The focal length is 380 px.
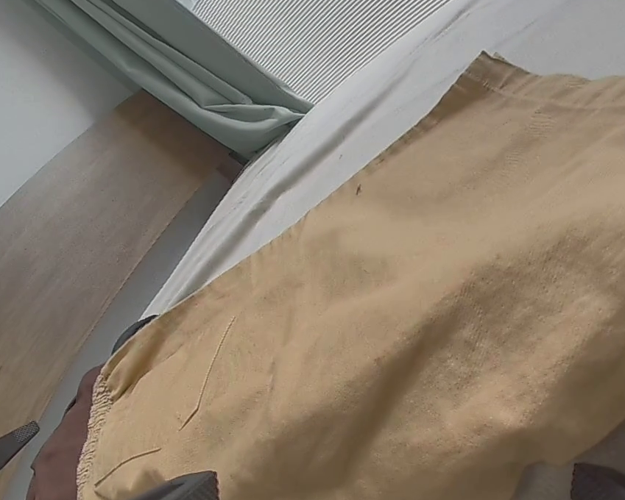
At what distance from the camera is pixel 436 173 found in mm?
197

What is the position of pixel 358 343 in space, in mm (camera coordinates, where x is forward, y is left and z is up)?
(101, -12, -25)

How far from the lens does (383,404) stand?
0.287 feet

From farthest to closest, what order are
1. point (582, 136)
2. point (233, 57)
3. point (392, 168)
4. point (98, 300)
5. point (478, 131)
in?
point (233, 57) → point (98, 300) → point (392, 168) → point (478, 131) → point (582, 136)

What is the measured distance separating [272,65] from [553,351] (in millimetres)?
1280

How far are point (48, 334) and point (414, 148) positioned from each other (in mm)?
952

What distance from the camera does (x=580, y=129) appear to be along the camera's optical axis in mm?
119

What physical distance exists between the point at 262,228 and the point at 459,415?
0.43 meters

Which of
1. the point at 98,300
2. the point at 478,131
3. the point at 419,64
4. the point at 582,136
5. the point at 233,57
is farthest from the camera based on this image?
the point at 233,57

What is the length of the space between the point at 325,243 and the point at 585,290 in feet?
0.62

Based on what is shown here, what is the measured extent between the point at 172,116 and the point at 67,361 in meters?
0.86

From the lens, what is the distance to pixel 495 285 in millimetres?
71

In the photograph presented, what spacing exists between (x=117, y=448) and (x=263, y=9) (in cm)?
117.9

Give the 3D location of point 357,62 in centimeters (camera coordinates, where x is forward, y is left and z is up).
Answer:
(109.1, -11.8, 56.4)

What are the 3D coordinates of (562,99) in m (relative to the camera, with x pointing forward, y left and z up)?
(0.148, -0.113, 0.074)

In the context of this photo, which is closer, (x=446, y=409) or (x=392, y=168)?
(x=446, y=409)

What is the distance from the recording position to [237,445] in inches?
5.12

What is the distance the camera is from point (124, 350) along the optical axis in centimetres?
36.4

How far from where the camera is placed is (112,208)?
1.06m

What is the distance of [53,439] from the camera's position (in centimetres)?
43.8

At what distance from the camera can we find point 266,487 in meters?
0.11

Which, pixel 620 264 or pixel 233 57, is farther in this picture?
pixel 233 57

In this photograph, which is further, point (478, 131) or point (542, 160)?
point (478, 131)
